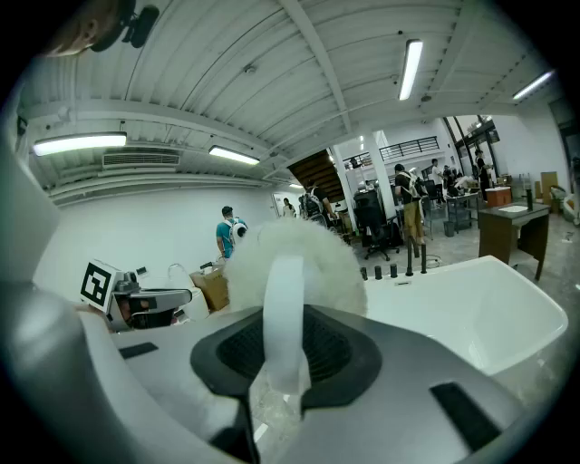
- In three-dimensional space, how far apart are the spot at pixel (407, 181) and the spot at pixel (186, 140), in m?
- Around 3.663m
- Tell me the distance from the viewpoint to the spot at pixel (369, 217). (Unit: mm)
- Around 2072mm
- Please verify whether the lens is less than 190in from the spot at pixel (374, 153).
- Yes
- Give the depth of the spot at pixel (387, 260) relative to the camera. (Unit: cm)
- Around 198.6cm
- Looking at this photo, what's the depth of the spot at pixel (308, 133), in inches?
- Around 102.6in
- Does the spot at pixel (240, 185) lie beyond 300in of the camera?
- No
